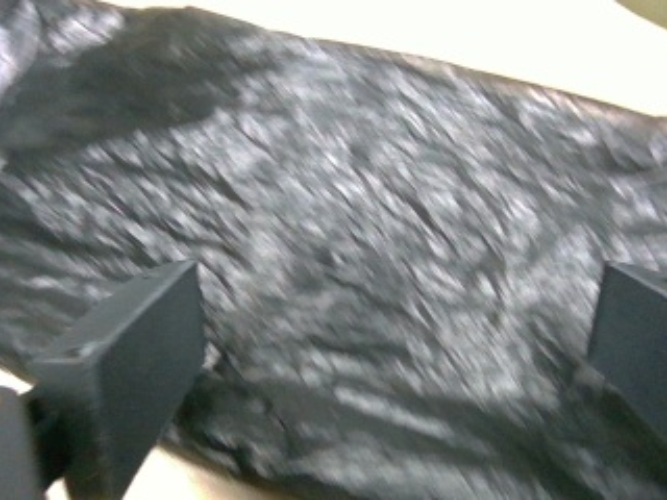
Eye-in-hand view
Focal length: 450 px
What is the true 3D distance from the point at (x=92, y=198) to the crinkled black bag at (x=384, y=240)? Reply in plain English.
Around 8.0cm.
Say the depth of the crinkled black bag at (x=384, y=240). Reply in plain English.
11.0cm.
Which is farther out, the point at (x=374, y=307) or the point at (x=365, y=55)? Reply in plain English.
the point at (x=365, y=55)
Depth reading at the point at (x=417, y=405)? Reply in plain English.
I'd say 9.2cm.
